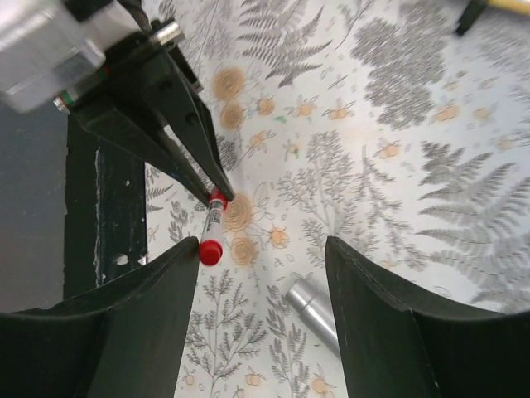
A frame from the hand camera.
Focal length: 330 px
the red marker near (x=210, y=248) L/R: left
